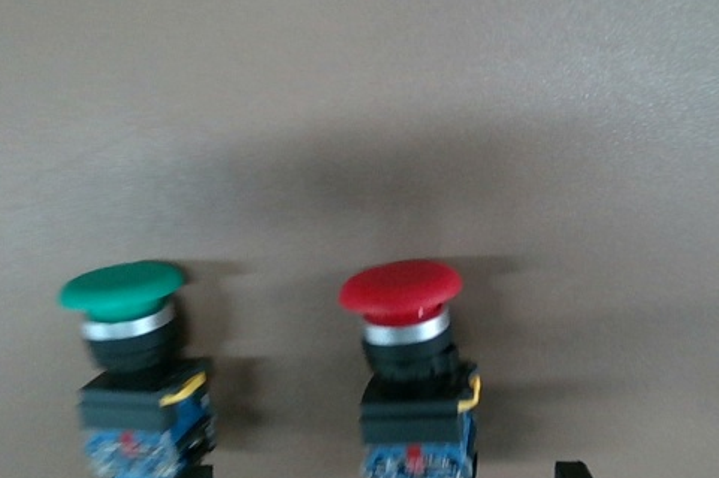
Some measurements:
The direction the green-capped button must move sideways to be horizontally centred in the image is right.
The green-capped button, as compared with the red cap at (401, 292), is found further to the left in the image.
